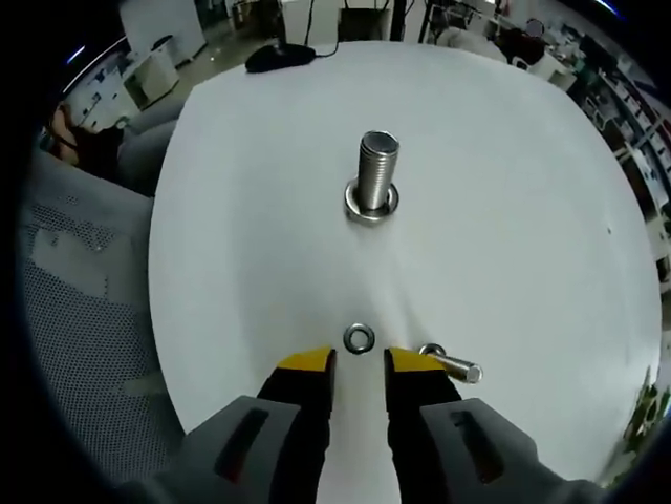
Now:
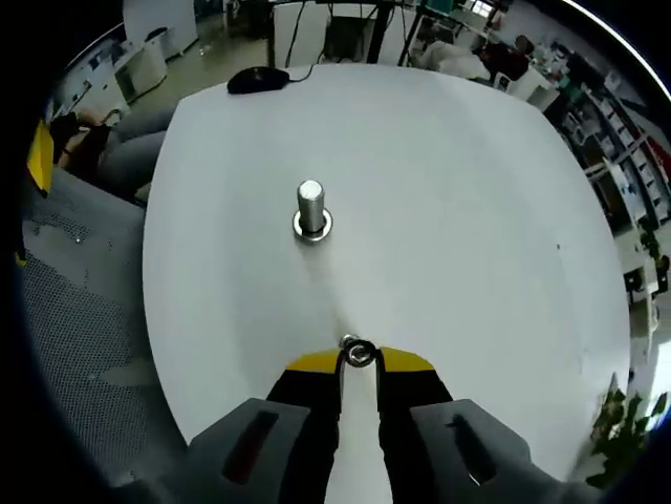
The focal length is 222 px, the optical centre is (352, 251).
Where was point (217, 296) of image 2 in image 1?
[244, 299]
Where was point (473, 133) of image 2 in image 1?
[514, 110]
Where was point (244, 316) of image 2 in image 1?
[282, 324]
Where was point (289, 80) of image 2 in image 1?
[315, 55]
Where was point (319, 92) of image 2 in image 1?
[349, 66]
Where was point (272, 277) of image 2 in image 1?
[318, 270]
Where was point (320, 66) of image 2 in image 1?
[345, 43]
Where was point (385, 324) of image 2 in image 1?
[464, 323]
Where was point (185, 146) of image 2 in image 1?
[199, 127]
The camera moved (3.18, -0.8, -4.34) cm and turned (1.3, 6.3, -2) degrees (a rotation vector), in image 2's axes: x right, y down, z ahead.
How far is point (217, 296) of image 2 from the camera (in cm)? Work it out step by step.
Same point in image 1: (244, 299)
Lens distortion: too large to triangulate
Estimated depth ≈ 17.0 cm
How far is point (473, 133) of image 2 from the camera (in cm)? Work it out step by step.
Same point in image 1: (514, 110)
Lens distortion: too large to triangulate
Estimated depth ≈ 30.4 cm
